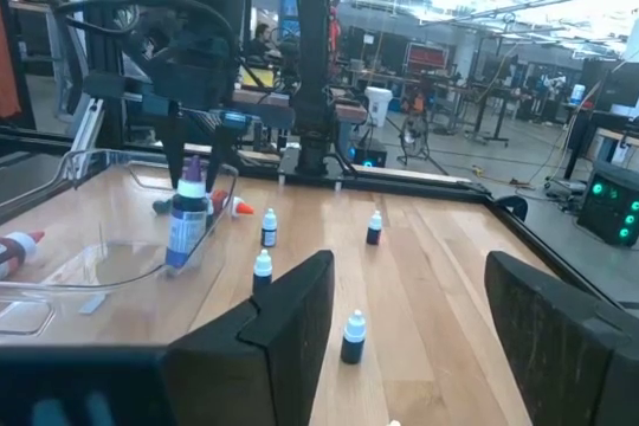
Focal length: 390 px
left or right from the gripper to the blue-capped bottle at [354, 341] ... left
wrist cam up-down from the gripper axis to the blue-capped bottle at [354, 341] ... down: 6.2 inches
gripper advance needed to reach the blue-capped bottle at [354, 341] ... 6.6 inches
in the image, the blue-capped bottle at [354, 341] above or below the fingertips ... below
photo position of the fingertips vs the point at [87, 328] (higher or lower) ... higher
